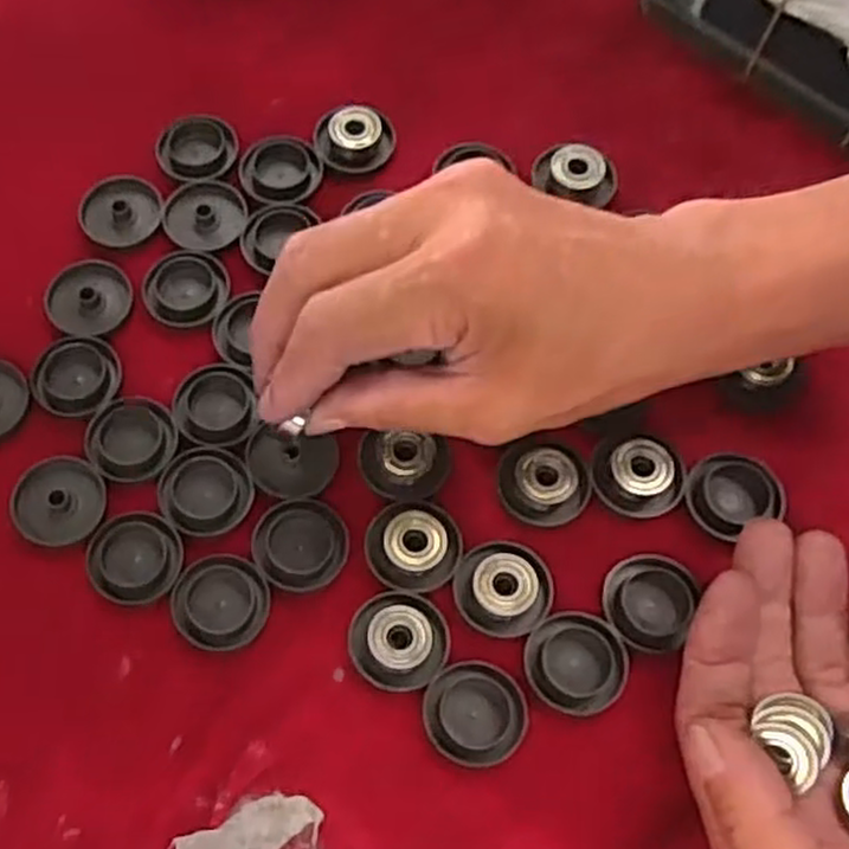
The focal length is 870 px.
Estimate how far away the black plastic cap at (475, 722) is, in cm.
28.3
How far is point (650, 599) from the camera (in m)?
0.293
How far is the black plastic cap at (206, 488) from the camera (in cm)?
30.8
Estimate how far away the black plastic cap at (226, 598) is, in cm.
29.9
